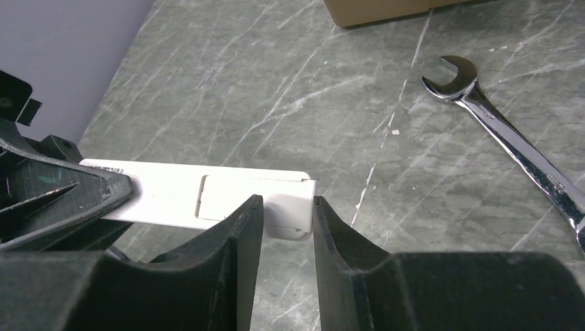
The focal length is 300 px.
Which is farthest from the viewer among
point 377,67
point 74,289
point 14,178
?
point 377,67

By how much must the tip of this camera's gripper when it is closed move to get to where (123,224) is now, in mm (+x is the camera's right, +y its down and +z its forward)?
(-106, 20, 41)

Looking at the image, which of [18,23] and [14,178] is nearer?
[14,178]

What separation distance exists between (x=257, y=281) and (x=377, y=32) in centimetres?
31.1

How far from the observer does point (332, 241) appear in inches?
3.44

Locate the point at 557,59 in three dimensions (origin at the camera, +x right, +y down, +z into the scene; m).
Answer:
(0.234, -0.094, 0.267)

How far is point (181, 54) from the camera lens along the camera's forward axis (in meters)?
0.48

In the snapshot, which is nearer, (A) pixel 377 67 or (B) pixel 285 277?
(B) pixel 285 277

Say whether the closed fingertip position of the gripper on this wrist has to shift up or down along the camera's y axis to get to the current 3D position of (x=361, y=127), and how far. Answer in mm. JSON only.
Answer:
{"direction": "up", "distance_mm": 57}

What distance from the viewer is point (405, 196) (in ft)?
0.93

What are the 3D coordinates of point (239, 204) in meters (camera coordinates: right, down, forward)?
(-0.031, 0.021, 0.157)

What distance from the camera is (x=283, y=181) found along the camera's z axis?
6.11 inches

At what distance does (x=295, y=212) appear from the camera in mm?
151

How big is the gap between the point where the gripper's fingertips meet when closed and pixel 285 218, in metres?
0.009

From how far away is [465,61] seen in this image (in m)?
0.29

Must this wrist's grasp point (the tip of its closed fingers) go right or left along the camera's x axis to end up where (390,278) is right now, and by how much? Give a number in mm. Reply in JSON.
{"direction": "right", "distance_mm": 16}

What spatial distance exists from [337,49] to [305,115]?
0.299 feet

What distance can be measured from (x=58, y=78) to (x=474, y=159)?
636 mm

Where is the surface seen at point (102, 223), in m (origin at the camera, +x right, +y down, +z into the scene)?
(-0.121, 0.037, 0.184)

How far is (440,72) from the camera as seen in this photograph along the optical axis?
0.30 m

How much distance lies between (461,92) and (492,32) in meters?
0.08

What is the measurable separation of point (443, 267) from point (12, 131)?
0.856ft

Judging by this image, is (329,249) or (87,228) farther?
(87,228)

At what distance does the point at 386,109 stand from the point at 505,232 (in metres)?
0.16

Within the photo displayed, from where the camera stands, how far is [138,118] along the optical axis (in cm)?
47.7

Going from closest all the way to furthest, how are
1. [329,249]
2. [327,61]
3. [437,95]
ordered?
[329,249]
[437,95]
[327,61]

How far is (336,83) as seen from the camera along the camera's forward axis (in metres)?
0.35
